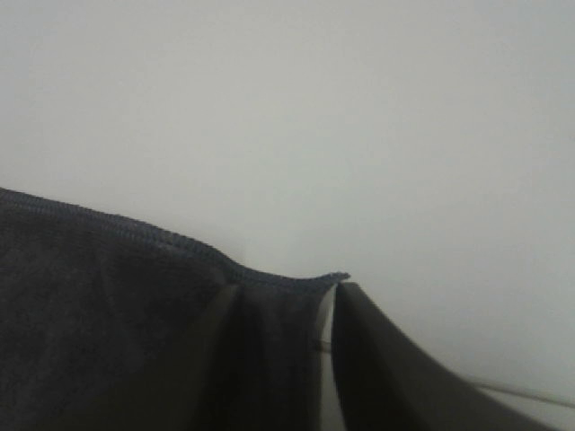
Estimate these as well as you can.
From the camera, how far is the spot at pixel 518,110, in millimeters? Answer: approx. 207 mm
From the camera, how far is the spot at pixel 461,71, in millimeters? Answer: approx. 225 mm
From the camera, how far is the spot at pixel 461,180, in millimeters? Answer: approx. 175 mm
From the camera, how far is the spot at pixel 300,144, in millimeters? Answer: approx. 181 mm
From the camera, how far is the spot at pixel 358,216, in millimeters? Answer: approx. 159 mm
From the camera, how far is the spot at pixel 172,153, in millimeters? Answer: approx. 171 mm
